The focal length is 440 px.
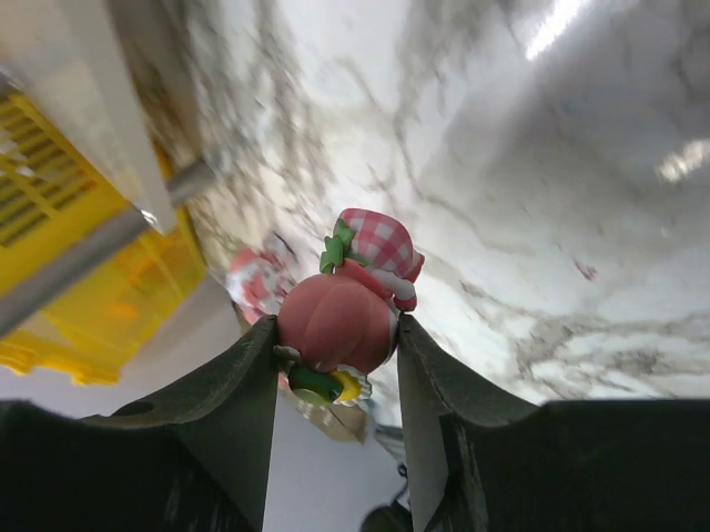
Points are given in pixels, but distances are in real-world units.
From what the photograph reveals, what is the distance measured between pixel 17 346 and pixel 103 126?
29.8 centimetres

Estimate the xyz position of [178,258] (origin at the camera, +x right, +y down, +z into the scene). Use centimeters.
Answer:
(-25.6, -1.3, 61.8)

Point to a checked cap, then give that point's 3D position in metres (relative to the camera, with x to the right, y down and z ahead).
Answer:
(381,239), at (0.007, -0.009, 0.141)

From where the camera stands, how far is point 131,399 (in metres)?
0.75

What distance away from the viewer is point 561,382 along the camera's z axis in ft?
0.74

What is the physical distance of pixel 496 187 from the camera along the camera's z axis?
0.525 feet

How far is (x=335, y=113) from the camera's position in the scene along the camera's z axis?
0.646 ft

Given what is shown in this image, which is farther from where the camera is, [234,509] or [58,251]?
[58,251]

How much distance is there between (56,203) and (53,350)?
192 mm

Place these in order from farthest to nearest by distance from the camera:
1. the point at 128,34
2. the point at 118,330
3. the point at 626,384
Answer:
the point at 118,330 → the point at 128,34 → the point at 626,384

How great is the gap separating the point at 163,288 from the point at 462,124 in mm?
594

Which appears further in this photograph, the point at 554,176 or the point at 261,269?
the point at 261,269

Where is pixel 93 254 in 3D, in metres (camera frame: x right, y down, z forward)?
(-0.204, -0.011, 0.333)

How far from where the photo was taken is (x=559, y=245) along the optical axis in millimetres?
159

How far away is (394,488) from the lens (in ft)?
0.20

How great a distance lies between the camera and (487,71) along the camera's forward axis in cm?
13.0

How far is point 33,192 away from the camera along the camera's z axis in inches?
14.99

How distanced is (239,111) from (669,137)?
0.22 meters
